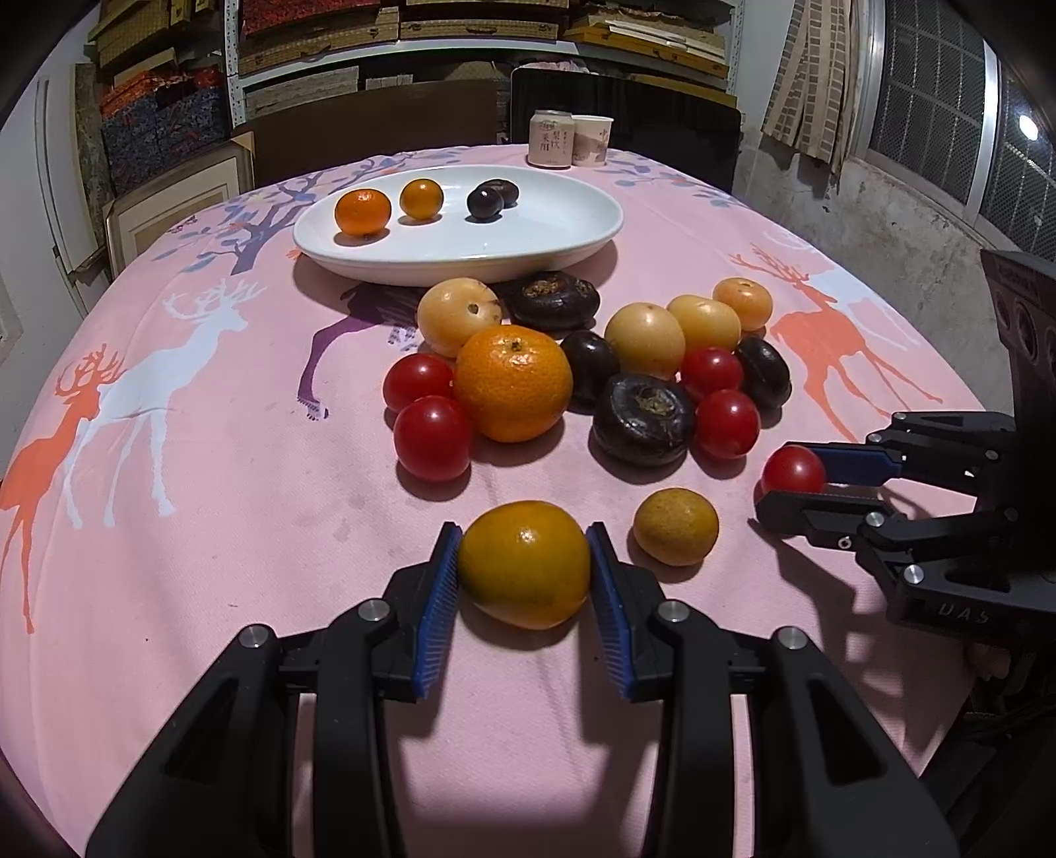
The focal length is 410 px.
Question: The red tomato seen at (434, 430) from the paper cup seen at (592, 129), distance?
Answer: 58.2 centimeters

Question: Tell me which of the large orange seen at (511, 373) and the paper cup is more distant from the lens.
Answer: the paper cup

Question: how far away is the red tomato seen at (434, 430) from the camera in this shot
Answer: 13.3 centimeters

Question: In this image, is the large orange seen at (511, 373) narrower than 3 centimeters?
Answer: no

